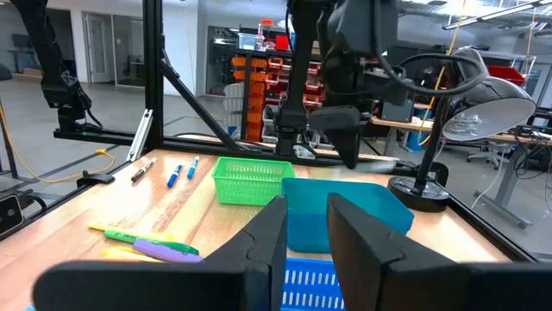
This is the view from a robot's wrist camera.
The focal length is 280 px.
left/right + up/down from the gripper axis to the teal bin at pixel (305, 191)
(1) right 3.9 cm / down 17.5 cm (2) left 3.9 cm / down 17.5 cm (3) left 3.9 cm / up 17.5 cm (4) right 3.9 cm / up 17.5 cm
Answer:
(1) right 3.9 cm / down 17.5 cm
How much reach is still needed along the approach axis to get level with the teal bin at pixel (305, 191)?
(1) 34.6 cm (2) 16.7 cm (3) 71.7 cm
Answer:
(1) 34.6 cm
